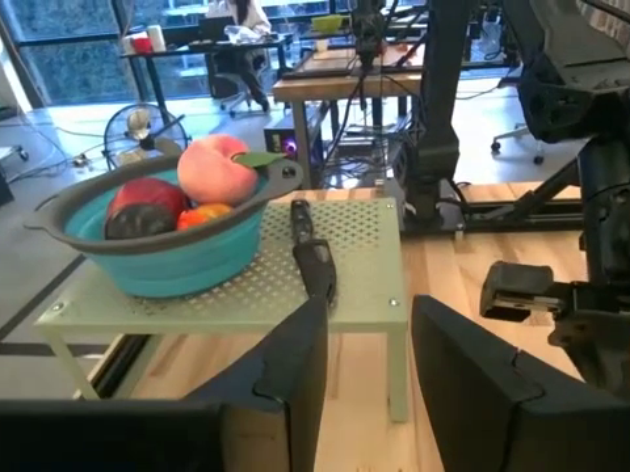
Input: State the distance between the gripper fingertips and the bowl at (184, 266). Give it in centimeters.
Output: 26.2
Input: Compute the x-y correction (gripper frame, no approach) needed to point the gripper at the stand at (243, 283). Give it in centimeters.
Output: 9.5 left; 11.1 down
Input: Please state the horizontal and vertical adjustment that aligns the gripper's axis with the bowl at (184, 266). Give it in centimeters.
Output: 13.2 left; 7.9 down
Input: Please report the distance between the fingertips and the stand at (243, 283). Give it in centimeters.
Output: 28.9
